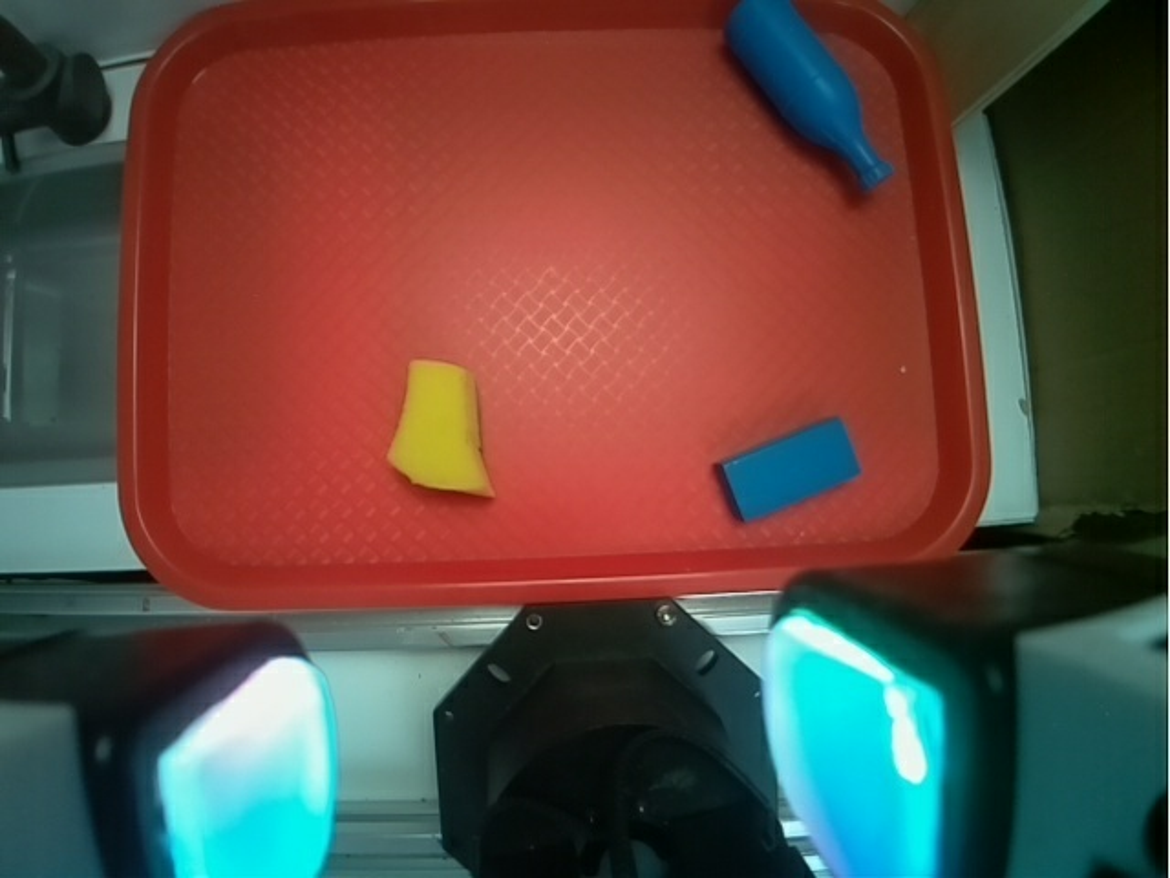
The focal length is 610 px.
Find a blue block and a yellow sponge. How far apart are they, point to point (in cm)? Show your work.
Blue block: pixel (788, 471), depth ≈ 29.7 cm
Yellow sponge: pixel (443, 428), depth ≈ 29.6 cm
Gap across the image ≈ 17.2 cm
Depth gap = 29.7 - 29.6 = 0.1 cm
Total distance = √(gap across the image² + depth gap²) = √(17.2² + 0.1²) = 17.2 cm
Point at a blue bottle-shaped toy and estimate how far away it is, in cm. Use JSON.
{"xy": [807, 83], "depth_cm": 29.2}
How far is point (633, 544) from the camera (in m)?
0.30
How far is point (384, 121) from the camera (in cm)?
31.5
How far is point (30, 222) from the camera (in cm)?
32.1
